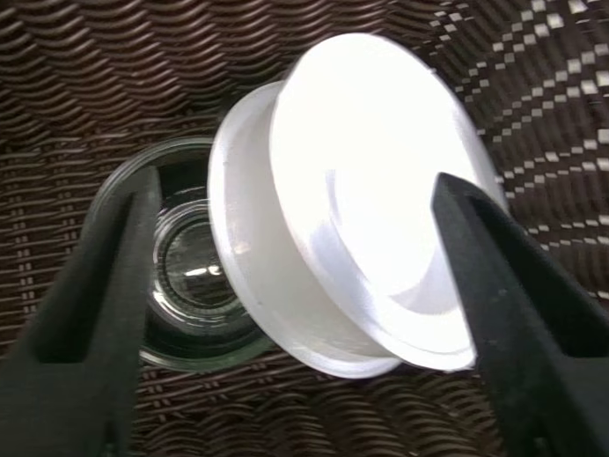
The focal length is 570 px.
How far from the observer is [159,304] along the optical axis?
0.704 ft

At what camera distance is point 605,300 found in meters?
0.18

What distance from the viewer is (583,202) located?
0.604 ft

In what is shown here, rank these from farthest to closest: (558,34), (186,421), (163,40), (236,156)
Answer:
(186,421) → (163,40) → (558,34) → (236,156)

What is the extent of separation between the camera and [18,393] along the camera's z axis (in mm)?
75

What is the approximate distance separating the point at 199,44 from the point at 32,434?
16.6cm

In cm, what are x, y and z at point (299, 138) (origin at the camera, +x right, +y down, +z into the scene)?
(-0.2, -2.2, 14.1)

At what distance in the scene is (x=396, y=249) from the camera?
0.16 meters

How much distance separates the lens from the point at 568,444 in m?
0.08

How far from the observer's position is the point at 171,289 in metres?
0.22

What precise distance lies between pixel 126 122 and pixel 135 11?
0.07m

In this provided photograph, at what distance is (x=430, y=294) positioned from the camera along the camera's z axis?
0.16 metres

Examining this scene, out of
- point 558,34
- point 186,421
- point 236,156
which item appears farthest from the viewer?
point 186,421

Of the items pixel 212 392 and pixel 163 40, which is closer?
pixel 163 40

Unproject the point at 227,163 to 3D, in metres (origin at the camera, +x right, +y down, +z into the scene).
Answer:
(-0.021, -0.018, 0.154)

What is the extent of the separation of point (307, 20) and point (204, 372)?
14.3 cm

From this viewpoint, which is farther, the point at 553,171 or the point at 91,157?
the point at 91,157

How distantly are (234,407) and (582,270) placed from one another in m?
0.14

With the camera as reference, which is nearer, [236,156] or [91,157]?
[236,156]

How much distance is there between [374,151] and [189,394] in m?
0.13

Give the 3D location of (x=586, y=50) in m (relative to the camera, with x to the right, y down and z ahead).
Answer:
(0.081, -0.052, 0.170)

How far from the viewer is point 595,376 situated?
0.279ft

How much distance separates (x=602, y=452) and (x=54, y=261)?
0.21m
